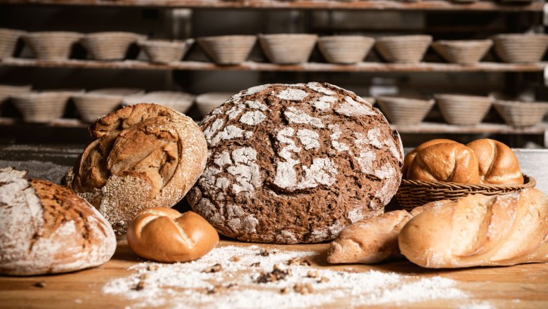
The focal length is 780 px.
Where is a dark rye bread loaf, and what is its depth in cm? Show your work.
Pixel: (294, 163)
Edges: (189, 192), (400, 146)
Size in pixels = √((400 - 189)² + (192 - 146)²) = 216 px
Physical size ≈ 28.9 cm
Depth = focal length · physical size / size in pixels = 780 · 28.9 / 216 = 104.4 cm
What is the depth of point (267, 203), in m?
1.028
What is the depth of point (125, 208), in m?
1.021
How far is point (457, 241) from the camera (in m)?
0.912
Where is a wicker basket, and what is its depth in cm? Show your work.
Pixel: (450, 190)
Edges: (395, 194), (536, 183)
Size in pixels = √((536 - 395)² + (194 - 183)²) = 141 px
Physical size ≈ 19.5 cm
Depth = focal length · physical size / size in pixels = 780 · 19.5 / 141 = 107.9 cm
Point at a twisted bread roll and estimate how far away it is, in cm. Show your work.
Pixel: (138, 161)
Edges: (81, 195), (199, 128)
Size in pixels = √((199 - 81)² + (195 - 128)²) = 136 px
Physical size ≈ 18.1 cm
Depth = focal length · physical size / size in pixels = 780 · 18.1 / 136 = 103.8 cm
